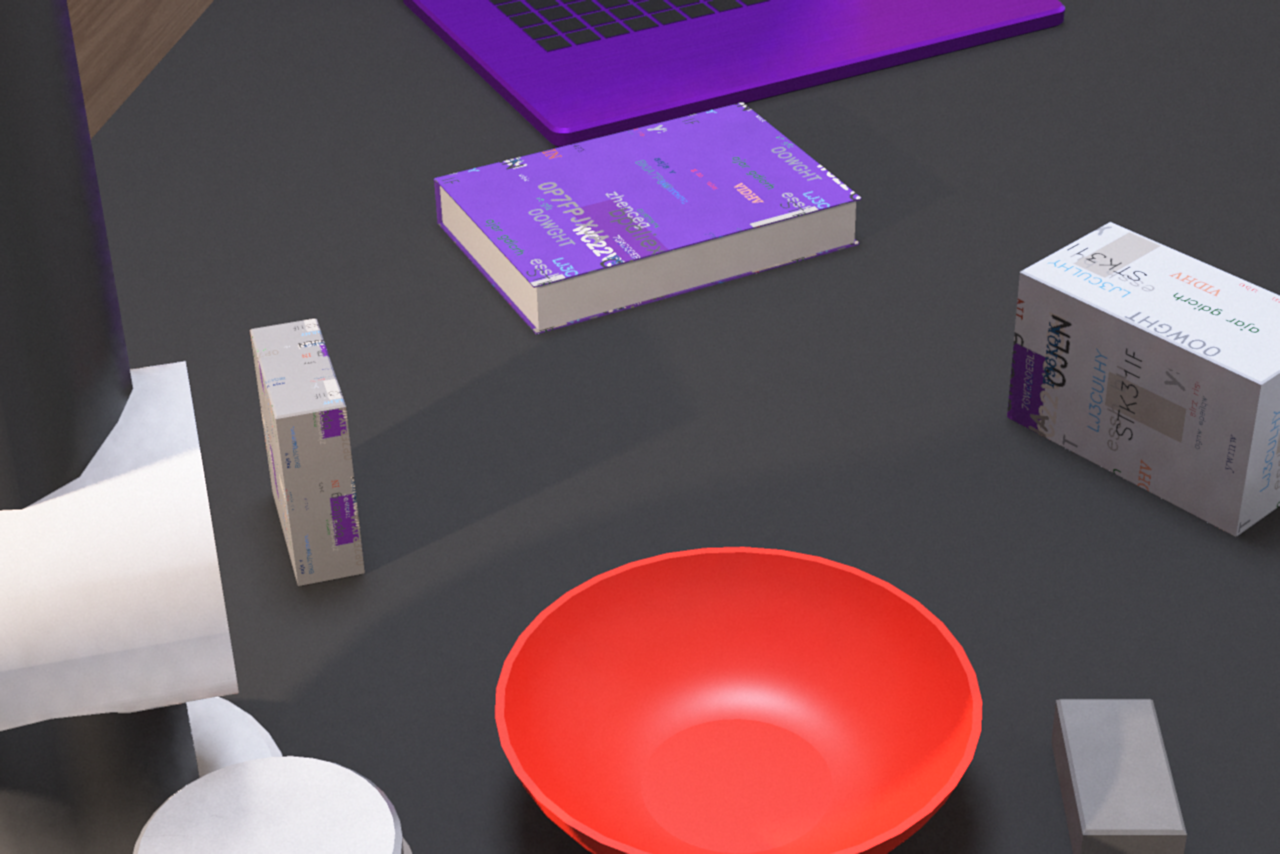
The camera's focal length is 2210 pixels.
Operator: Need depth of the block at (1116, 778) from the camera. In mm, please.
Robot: 765 mm.
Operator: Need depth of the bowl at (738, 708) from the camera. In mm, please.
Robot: 825 mm.
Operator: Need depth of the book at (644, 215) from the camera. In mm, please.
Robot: 1092 mm.
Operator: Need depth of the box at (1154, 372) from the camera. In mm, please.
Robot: 909 mm.
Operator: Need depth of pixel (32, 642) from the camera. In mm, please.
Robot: 641 mm.
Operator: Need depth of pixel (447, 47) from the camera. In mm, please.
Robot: 1321 mm.
